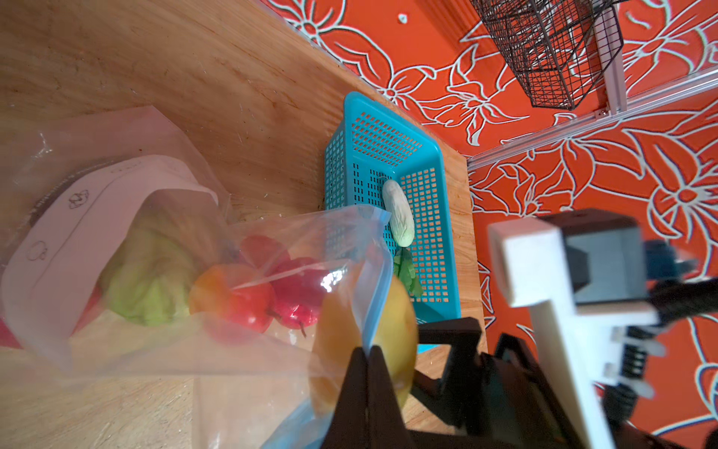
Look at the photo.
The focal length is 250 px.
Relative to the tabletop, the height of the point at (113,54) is 0 millimetres.
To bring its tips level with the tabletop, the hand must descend 269 millimetres.
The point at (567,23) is 340 millimetres above the tabletop.
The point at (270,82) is 0 millimetres above the tabletop.
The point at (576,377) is 322 millimetres above the tabletop.
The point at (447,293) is 91 millimetres above the tabletop.
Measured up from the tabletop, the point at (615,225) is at 342 millimetres.
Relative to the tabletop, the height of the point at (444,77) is 115 millimetres.
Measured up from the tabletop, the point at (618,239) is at 342 millimetres.
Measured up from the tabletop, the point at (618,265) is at 340 millimetres.
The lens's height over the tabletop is 345 millimetres.
